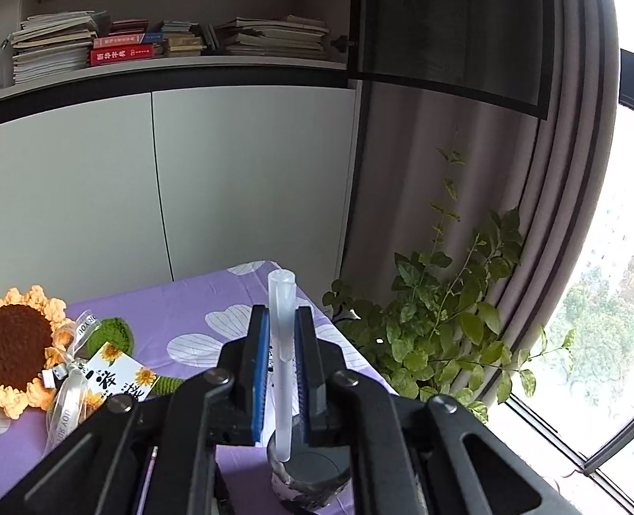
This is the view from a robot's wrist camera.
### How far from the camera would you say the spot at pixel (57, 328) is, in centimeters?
~30.2 centimeters

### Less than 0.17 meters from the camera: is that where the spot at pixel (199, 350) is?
no

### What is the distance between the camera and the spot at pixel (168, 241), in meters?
~0.672 meters

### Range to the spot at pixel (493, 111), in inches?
~21.6 inches

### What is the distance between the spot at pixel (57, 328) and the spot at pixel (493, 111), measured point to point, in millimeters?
~860 millimeters

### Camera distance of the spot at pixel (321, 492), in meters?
~0.183 meters

